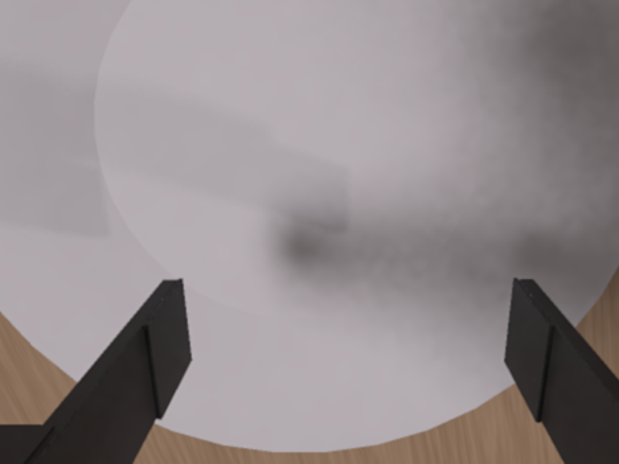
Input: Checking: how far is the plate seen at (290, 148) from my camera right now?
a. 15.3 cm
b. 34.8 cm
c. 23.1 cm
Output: a
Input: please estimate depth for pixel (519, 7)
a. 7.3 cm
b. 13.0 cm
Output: b
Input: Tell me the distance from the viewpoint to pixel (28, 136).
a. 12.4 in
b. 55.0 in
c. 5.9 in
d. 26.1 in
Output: c
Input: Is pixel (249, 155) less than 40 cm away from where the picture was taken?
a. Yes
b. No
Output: a
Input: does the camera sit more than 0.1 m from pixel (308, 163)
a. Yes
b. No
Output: a
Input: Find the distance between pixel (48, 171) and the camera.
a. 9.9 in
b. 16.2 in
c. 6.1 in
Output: c
